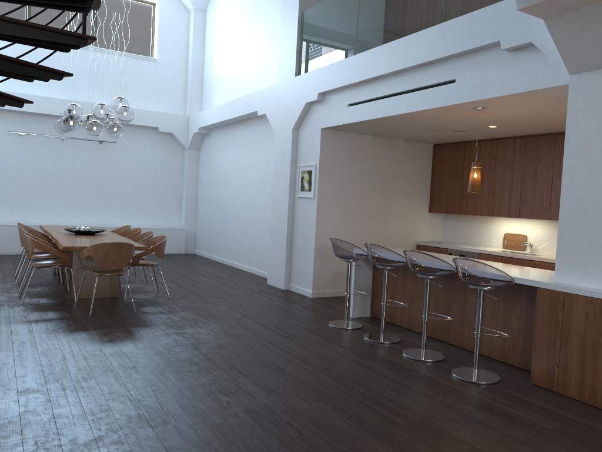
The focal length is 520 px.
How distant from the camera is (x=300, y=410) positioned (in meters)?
3.51

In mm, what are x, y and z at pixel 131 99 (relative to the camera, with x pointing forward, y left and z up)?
(12222, 3976, 2956)

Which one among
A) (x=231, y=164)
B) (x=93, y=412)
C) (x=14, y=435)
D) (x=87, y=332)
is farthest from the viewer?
(x=231, y=164)

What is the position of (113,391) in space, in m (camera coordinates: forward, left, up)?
(3.67, 1.32, -1.16)

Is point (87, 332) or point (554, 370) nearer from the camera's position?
point (554, 370)

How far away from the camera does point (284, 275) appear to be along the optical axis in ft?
27.2

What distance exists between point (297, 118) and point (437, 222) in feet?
9.89

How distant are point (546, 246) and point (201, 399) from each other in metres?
5.64

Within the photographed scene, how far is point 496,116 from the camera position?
5987 millimetres

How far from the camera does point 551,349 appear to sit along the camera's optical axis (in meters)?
4.17

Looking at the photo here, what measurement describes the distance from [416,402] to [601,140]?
2.43m

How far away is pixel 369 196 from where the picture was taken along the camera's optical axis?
8.17 meters

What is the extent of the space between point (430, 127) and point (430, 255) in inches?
112

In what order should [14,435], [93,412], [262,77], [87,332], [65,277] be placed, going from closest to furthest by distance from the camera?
[14,435], [93,412], [87,332], [65,277], [262,77]

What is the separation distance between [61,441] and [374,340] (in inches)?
128

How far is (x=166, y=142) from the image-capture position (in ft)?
41.7

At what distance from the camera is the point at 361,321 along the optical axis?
6.35m

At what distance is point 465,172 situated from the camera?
8.15 metres

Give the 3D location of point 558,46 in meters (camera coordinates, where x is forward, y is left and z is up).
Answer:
(4.10, -2.02, 1.41)

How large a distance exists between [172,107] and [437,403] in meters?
10.7

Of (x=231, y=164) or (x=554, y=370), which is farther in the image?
(x=231, y=164)

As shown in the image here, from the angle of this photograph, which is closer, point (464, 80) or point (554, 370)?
point (554, 370)

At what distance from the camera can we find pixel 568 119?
13.8 ft
